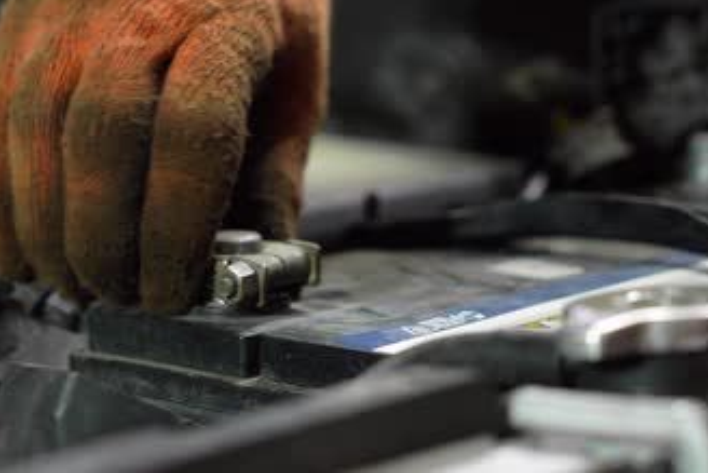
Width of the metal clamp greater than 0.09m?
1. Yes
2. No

2

